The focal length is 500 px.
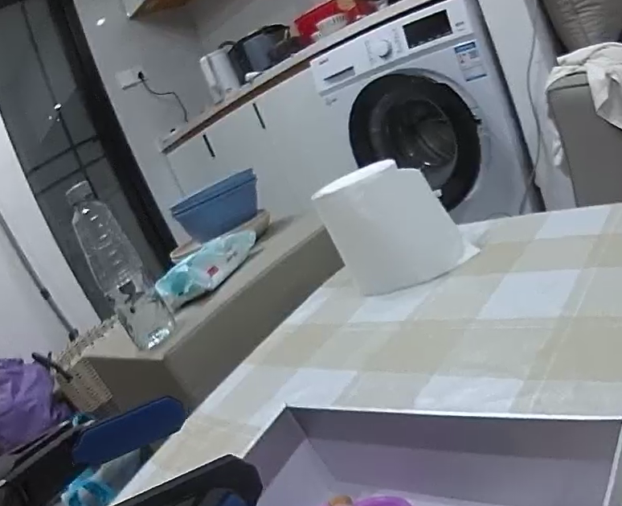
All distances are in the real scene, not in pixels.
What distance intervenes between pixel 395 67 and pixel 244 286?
41.08 inches

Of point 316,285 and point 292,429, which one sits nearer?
point 292,429

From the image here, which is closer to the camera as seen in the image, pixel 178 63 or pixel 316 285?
pixel 316 285

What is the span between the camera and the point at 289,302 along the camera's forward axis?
2.090 feet

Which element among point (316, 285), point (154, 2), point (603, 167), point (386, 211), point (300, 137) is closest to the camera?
point (386, 211)

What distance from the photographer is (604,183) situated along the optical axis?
1.00 m

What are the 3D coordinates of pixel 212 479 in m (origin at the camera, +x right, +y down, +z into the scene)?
(-0.030, 0.061, 0.127)

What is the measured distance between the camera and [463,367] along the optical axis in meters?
0.33

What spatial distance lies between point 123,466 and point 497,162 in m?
1.26

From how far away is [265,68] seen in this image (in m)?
1.89

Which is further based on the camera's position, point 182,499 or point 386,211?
point 386,211

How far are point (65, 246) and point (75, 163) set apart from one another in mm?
381

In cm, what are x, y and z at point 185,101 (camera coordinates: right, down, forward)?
(-71.1, -82.5, 255.9)

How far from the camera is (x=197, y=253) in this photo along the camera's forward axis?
68.5 cm

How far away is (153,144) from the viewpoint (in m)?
2.43

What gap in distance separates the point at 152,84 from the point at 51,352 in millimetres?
1542

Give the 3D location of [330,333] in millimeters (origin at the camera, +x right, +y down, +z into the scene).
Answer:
(19, 78, 482)

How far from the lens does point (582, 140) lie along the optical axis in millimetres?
994

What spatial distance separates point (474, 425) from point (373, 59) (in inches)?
56.34

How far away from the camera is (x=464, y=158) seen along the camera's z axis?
1356mm

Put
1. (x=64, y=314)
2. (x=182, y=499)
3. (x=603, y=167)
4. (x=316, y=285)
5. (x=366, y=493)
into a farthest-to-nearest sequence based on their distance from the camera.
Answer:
(x=64, y=314) → (x=603, y=167) → (x=316, y=285) → (x=366, y=493) → (x=182, y=499)

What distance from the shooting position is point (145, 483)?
1.278 ft

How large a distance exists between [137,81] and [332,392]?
7.989 ft
